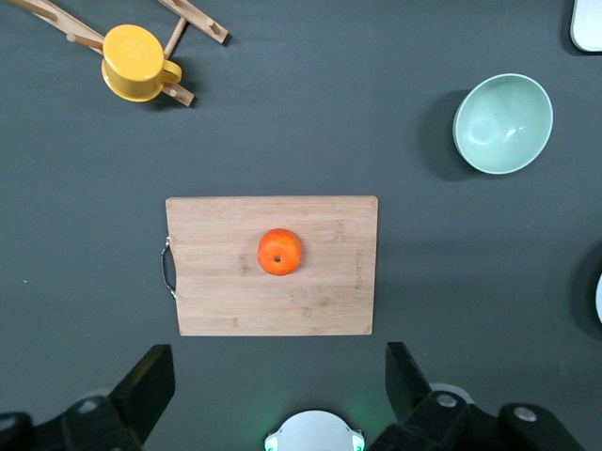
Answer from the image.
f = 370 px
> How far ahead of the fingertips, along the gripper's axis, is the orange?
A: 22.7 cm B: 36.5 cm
B
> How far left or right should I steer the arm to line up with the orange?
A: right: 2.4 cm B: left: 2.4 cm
B
